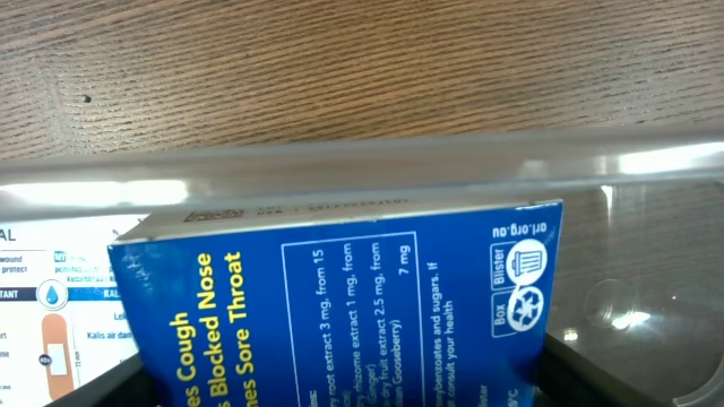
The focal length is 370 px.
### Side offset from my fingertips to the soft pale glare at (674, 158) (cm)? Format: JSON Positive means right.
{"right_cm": 12.1}

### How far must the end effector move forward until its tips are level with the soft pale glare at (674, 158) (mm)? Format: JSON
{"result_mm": 63}

